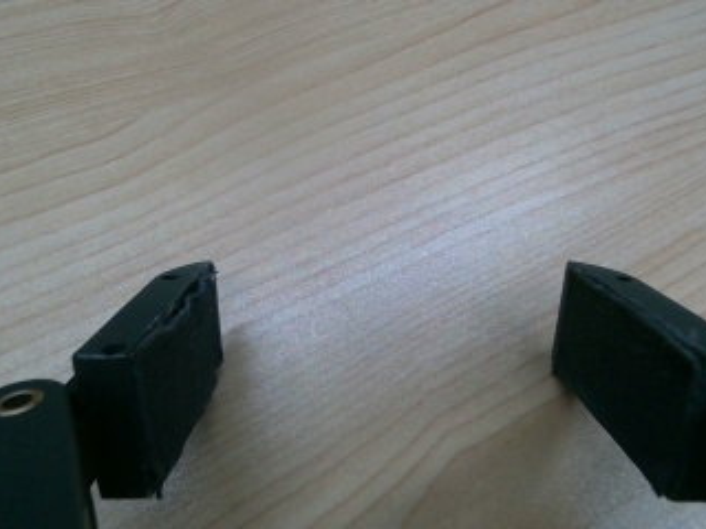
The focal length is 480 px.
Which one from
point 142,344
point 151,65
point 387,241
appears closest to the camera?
point 142,344

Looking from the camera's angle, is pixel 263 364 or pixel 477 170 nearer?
pixel 263 364

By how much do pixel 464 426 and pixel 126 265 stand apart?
3.38 inches

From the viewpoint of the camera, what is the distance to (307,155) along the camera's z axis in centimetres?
13.2

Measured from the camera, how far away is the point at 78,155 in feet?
0.430

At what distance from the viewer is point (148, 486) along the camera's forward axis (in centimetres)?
6.6

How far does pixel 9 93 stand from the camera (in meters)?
0.143

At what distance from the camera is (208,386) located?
91 mm

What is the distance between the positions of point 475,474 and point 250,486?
4.4cm

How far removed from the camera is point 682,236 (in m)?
0.121

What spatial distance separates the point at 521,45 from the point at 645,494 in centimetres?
13.2

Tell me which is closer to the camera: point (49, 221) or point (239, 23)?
point (49, 221)

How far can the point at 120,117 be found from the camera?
0.138 meters

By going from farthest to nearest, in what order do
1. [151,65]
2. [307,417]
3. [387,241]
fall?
[151,65]
[387,241]
[307,417]

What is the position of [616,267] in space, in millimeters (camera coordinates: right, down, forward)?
(64, 1, 117)

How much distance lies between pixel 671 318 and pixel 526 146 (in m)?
0.077

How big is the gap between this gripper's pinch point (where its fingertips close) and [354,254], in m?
0.012

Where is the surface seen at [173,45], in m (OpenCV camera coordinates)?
(-0.059, -0.072, 0.155)

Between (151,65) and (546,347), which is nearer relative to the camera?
(546,347)

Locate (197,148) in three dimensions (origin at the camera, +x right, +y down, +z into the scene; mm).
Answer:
(-44, -32, 133)

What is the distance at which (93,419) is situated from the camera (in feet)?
0.207

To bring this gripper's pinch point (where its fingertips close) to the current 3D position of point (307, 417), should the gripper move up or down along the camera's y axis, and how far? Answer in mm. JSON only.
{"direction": "down", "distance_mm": 24}

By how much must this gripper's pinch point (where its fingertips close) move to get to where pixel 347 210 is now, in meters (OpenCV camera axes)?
(-0.008, -0.021, 0.010)

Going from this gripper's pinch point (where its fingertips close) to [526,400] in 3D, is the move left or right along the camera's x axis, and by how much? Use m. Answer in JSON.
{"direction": "right", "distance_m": 0.030}

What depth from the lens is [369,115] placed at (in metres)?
0.140

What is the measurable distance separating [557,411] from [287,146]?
0.308 ft

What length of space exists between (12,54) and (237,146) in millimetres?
88
